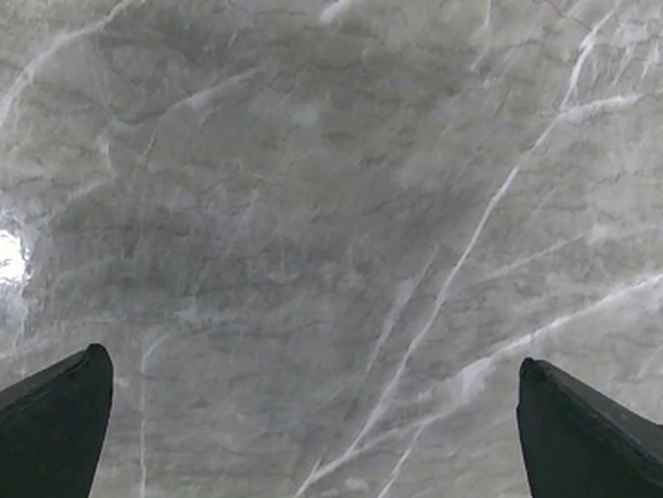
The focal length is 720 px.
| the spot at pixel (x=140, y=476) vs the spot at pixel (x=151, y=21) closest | The spot at pixel (x=151, y=21). |
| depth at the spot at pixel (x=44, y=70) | 189 millimetres. |
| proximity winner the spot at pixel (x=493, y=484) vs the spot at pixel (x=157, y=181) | The spot at pixel (x=157, y=181). |
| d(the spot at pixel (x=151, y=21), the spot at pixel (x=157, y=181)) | 42 millimetres. |
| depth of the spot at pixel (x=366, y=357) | 239 millimetres. |
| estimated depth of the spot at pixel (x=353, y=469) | 251 millimetres. |
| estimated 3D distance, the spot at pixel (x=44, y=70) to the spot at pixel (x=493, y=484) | 209 millimetres. |
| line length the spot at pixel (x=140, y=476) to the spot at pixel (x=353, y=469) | 73 millimetres. |
